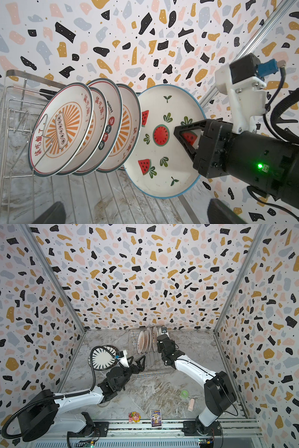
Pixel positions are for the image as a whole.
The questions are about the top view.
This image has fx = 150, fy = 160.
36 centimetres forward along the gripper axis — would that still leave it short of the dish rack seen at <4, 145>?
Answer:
nope
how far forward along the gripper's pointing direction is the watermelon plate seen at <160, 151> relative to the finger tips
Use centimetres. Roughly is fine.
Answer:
I'd say 18 centimetres.
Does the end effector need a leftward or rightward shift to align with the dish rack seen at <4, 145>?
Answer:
It's left for the dish rack seen at <4, 145>.
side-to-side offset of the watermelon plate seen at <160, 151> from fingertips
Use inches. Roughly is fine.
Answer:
I'd say 2 inches to the right.
